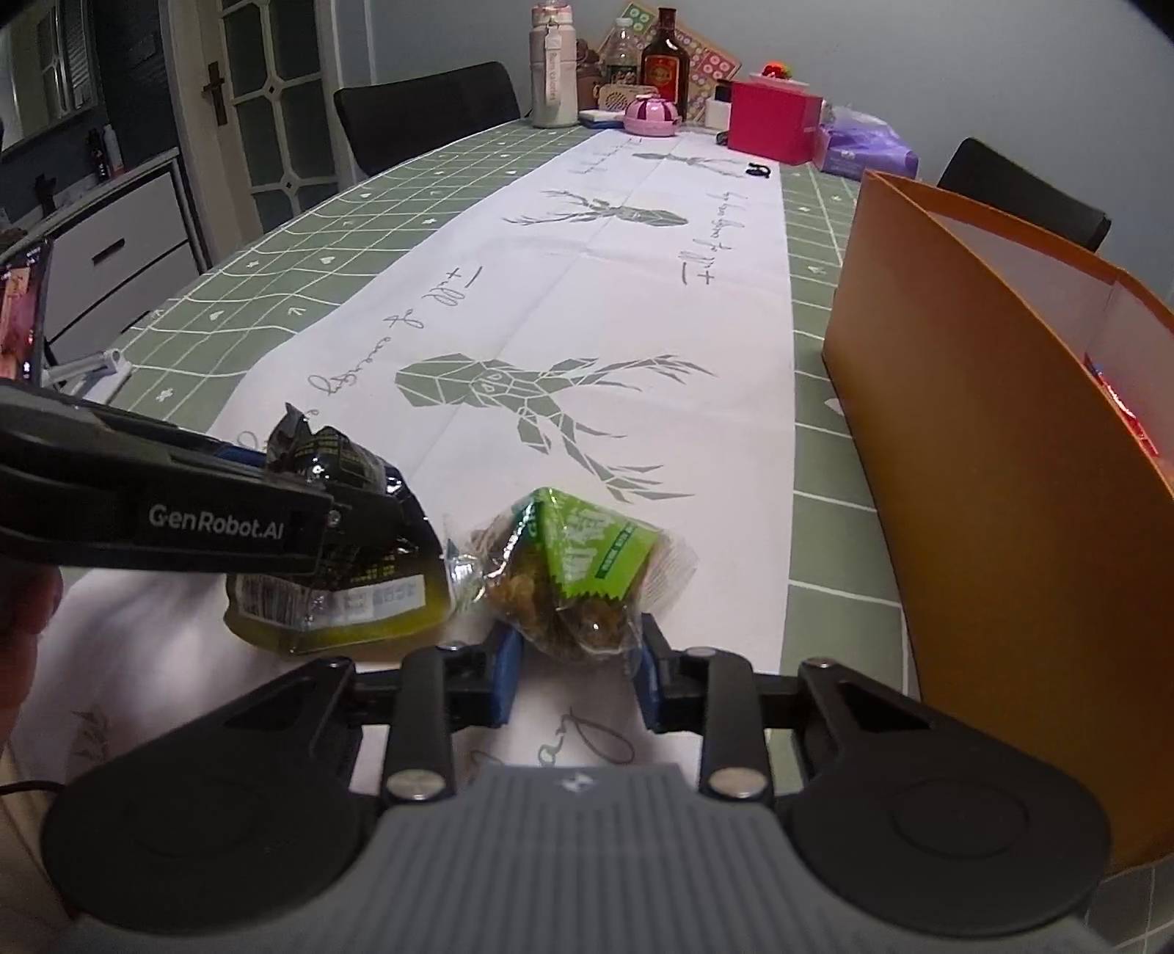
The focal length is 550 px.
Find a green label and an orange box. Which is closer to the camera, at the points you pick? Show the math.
Green label: at (596, 551), depth ≈ 13.5 cm
Orange box: at (1025, 508), depth ≈ 11.4 cm
Compare the depths: 11.4 < 13.5
Answer: orange box
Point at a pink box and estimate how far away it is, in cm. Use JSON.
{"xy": [772, 114], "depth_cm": 63.0}
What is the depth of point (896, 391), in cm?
19.7
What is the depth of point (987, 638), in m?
0.126
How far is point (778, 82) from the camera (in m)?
0.603
